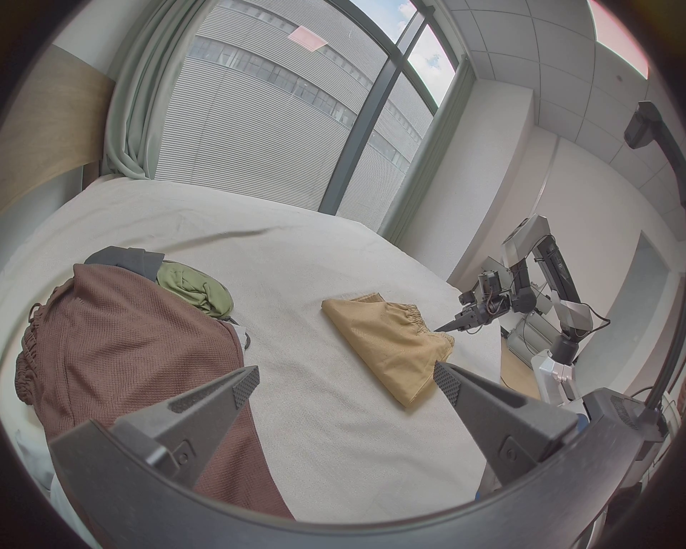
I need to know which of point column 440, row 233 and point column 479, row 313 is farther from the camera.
point column 440, row 233

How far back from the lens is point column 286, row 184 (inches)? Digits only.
49.7

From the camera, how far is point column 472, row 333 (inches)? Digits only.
23.6

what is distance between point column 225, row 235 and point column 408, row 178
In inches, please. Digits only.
75.9

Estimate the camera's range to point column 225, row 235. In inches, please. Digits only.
18.6

